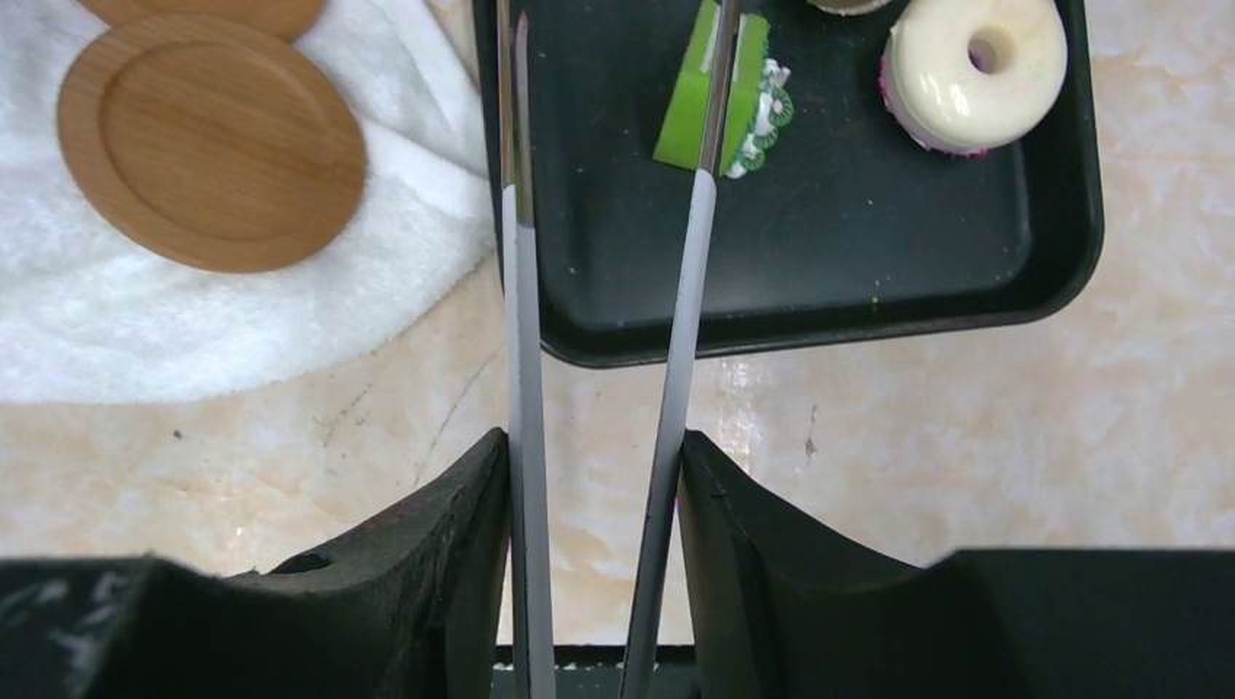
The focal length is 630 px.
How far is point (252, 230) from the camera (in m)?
0.217
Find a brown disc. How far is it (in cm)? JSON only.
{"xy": [211, 144], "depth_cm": 21.2}
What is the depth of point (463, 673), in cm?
8.6
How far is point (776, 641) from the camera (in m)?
0.063
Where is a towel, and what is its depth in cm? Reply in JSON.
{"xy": [130, 328], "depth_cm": 21.9}
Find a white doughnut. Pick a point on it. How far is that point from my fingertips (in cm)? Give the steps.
Where the fingertips would meet: at (601, 440), depth ≈ 14.9 cm
White doughnut: at (975, 54), depth ≈ 24.4 cm
Forward = object depth - fingertip depth = 24.4 - 14.9 = 9.5 cm
Right of the fingertips ≈ 14.4 cm
Down from the fingertips ≈ -13.8 cm
Total distance = √(forward² + right² + down²) = √(9.5² + 14.4² + (-13.8)²) = 22.1 cm
